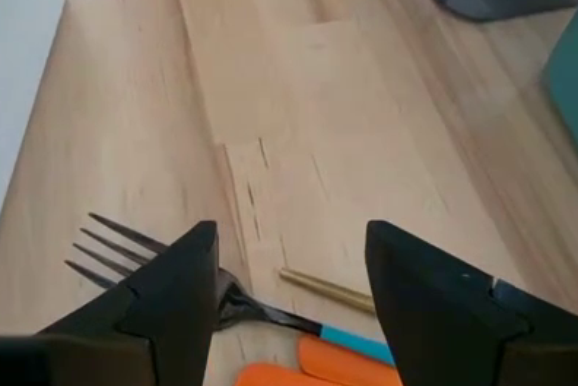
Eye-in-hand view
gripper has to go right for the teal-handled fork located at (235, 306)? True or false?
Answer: False.
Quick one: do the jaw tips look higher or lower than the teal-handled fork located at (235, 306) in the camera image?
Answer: Higher.
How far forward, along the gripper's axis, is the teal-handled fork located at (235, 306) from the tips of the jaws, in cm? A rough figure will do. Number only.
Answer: 5
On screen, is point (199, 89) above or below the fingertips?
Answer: Above.
